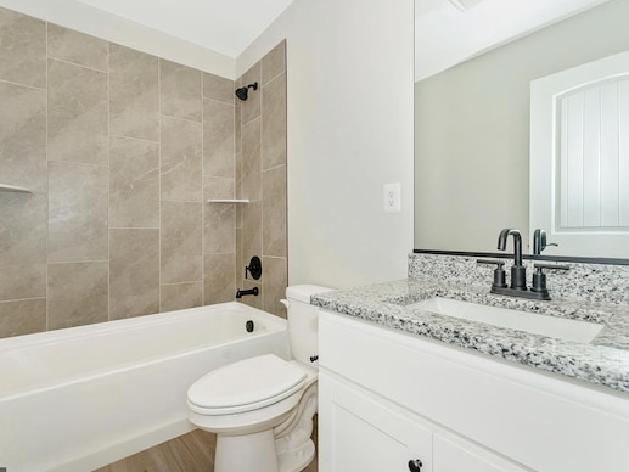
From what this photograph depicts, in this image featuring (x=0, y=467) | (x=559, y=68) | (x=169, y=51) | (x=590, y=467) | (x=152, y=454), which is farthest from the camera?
(x=169, y=51)

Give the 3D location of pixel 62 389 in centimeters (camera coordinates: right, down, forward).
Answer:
(-105, 64, 131)

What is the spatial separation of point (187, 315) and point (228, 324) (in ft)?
1.02

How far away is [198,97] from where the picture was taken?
237 centimetres

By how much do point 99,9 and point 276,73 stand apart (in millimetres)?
1156

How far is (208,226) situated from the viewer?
2.43 metres

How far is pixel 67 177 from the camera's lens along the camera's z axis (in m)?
1.88

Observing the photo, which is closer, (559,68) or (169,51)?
(559,68)

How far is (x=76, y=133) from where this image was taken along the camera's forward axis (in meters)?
1.90

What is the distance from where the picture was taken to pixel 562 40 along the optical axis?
0.95 m

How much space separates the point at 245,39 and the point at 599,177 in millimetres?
2338

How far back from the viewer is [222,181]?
2.49 m

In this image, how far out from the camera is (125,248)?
2.08 meters

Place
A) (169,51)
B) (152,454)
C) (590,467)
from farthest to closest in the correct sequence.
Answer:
(169,51) > (152,454) > (590,467)

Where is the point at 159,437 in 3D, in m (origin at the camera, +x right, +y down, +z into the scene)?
(-0.76, 0.99, 1.55)

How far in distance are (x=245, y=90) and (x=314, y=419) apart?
2.23 m

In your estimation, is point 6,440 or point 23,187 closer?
point 6,440

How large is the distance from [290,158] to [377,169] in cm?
73

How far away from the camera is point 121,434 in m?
1.45

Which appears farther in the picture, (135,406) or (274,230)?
(274,230)

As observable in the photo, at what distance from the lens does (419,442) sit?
693 millimetres

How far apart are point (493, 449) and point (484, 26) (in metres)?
1.31

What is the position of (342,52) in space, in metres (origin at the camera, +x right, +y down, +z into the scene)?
(0.14, -0.93, 1.62)
